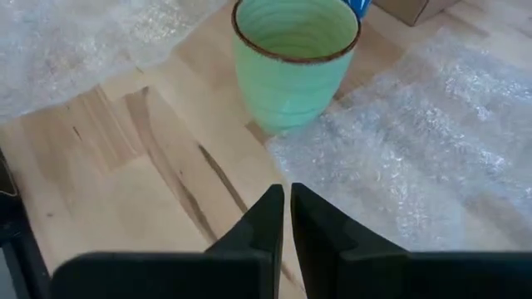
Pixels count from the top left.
- Which direction and how far sideways to align the fingertips with the green mug at (x=296, y=61)? I need it in centimetres.
- Should be 0.7 cm to the right.
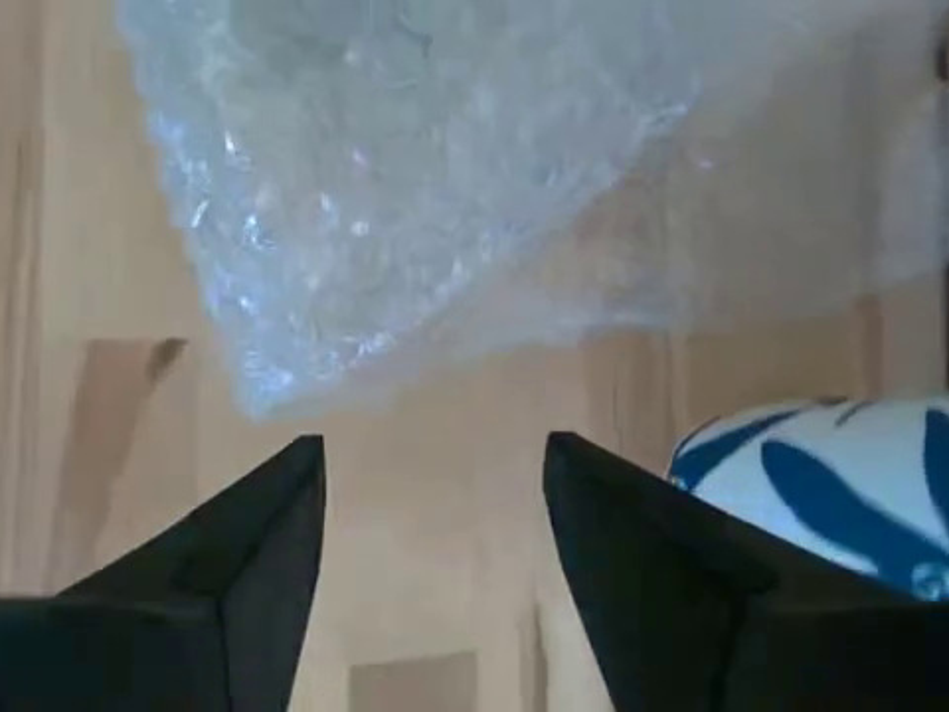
- Which direction and how far sideways to align the fingertips with the mug at (x=862, y=485)? I need it in centimetres.
- Should be 11.0 cm to the right.
